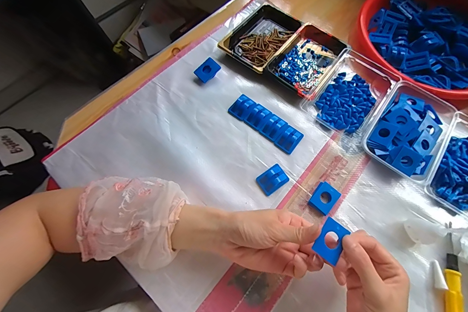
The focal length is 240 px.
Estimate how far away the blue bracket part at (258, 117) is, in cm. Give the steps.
Endpoints: (266, 108), (251, 127)
Physical span ≈ 4.3 cm
Apparent span = sqrt((266 - 251)^2 + (127 - 108)^2) = 24 px
Depth = focal length * physical span / apparent span = 240 * 4.3 / 24 = 43.0 cm
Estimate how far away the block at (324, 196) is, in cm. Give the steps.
Endpoints: (331, 186), (315, 209)
Physical span ≈ 4.4 cm
Apparent span = sqrt((331 - 315)^2 + (209 - 186)^2) = 28 px
Depth = focal length * physical span / apparent span = 240 * 4.4 / 28 = 37.7 cm
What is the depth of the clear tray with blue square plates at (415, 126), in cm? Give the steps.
Endpoints: (430, 94), (390, 169)
Physical span ≈ 14.4 cm
Apparent span = sqrt((430 - 390)^2 + (169 - 94)^2) = 85 px
Depth = focal length * physical span / apparent span = 240 * 14.4 / 85 = 40.7 cm
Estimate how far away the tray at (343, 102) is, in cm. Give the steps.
Endpoints: (378, 66), (327, 128)
Physical span ≈ 15.0 cm
Apparent span = sqrt((378 - 327)^2 + (128 - 66)^2) = 80 px
Depth = focal length * physical span / apparent span = 240 * 15.0 / 80 = 45.0 cm
